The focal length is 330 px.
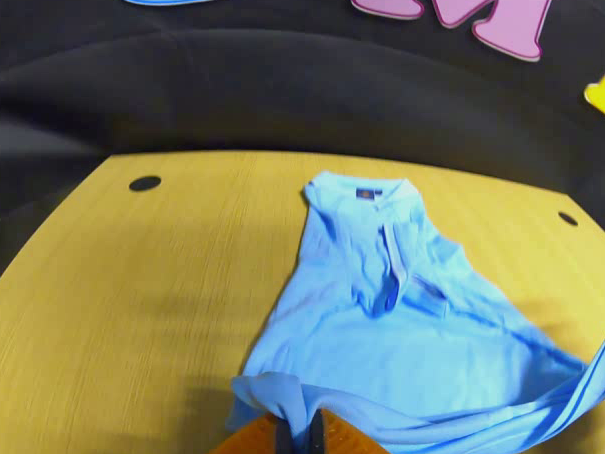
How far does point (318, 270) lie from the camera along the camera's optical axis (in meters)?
0.327

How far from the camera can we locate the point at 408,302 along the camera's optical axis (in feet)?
0.976

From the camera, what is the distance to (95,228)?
368 mm

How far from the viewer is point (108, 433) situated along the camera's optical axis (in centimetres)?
15.9

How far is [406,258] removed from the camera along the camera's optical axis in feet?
1.117

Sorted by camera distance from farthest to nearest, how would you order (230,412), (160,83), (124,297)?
1. (160,83)
2. (124,297)
3. (230,412)

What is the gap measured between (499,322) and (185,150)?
22.58 inches

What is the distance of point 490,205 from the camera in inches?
20.68

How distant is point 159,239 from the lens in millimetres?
361

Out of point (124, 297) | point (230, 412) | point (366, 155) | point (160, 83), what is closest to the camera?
point (230, 412)

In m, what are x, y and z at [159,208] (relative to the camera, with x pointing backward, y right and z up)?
(-0.418, -0.199, 0.035)

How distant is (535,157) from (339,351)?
0.653 m

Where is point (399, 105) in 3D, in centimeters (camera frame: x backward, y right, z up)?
(-48.6, 15.9, 23.6)

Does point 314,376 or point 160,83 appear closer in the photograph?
point 314,376

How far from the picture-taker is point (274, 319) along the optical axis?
268 millimetres

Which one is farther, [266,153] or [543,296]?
[266,153]

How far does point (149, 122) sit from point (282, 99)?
0.227 m

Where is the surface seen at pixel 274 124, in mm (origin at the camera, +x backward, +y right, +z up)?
(-519, -47, 200)

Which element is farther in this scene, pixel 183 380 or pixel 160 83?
pixel 160 83

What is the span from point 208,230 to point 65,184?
1.251ft

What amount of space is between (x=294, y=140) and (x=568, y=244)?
1.849 ft

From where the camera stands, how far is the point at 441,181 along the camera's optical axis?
575mm

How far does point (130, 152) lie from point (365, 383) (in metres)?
0.573
